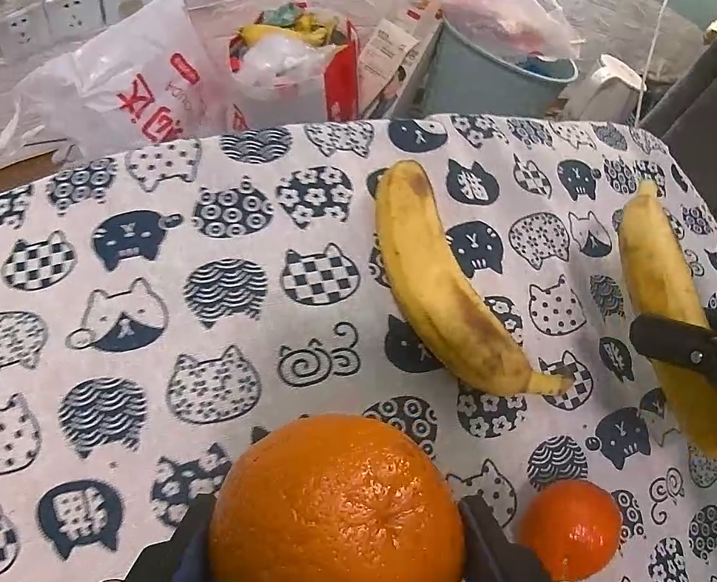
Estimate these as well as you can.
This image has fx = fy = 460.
Going by depth from the camera, is the spot at 31,502 the nearer one relative to the big orange located at 336,543?
no
Is the spot at 580,384 at less than 50cm from the camera?
yes
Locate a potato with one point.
no potato in this image
How far are the spot at 221,4 and the spot at 425,58 from each other? Roughly is fine.
33cm
